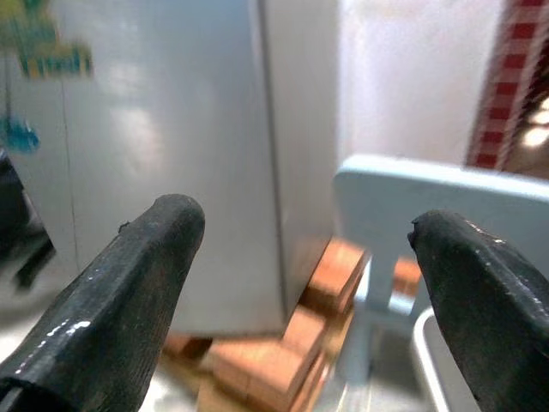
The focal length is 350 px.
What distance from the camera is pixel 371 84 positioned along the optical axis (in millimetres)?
812

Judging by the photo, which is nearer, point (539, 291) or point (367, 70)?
point (539, 291)

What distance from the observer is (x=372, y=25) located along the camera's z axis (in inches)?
29.71

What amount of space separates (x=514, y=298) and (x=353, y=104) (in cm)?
84.5

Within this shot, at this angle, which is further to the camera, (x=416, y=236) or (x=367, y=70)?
(x=367, y=70)

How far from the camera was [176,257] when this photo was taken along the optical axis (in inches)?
3.31

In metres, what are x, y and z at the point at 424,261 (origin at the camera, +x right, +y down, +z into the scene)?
(0.042, 0.016, 0.098)

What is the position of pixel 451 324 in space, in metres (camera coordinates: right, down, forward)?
(0.042, 0.029, 0.082)

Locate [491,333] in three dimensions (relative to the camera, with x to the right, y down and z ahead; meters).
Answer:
(0.043, 0.026, 0.068)

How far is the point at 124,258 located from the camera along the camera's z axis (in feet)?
0.22

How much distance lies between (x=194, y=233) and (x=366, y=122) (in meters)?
0.83

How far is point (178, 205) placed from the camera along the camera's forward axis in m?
0.09

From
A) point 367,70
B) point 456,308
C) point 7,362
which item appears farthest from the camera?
point 367,70

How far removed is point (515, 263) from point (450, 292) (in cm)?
1.7

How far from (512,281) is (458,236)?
1.9 centimetres

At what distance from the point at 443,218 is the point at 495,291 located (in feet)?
0.10

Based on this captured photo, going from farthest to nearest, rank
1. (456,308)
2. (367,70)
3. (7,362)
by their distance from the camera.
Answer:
(367,70), (456,308), (7,362)

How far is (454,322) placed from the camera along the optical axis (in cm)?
8.1

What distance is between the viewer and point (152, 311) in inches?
2.82

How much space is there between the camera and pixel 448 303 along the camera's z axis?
0.274 ft

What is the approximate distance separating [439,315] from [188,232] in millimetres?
70

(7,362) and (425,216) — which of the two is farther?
(425,216)

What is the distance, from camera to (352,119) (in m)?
0.87
